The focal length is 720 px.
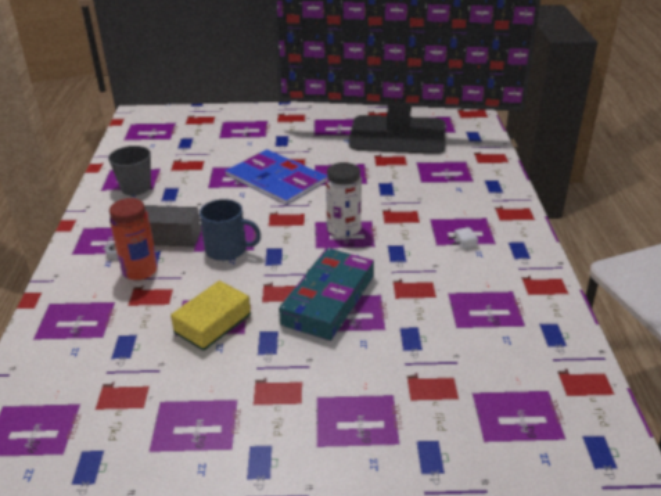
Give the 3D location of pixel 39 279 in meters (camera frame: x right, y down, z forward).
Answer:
(-0.508, 0.054, 1.262)

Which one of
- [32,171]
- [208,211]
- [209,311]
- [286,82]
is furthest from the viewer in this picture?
[32,171]

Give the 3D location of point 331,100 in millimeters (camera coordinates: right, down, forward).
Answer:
(3, -337, 1640)

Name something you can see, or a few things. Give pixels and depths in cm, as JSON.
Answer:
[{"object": "sponge", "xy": [211, 315], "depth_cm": 111.8}, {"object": "monitor", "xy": [405, 33], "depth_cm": 152.7}, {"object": "book", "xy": [276, 176], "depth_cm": 151.0}, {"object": "jar", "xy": [133, 238], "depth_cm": 119.7}]

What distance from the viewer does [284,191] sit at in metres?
1.461

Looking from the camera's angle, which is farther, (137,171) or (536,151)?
(536,151)

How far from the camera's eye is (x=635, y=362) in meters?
2.355

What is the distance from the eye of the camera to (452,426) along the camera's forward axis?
0.988 m

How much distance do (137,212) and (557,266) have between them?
2.382 feet

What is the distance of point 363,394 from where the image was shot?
103.6 centimetres

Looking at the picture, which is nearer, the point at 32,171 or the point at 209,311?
the point at 209,311

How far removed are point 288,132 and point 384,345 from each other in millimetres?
743

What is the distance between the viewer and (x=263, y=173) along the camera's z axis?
59.86 inches

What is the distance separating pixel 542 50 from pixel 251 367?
6.722 ft

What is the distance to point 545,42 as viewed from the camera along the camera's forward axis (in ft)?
8.652

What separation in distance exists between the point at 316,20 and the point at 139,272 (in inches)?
26.61

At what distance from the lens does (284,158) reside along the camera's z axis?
157.2 cm

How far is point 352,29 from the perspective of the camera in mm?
1536
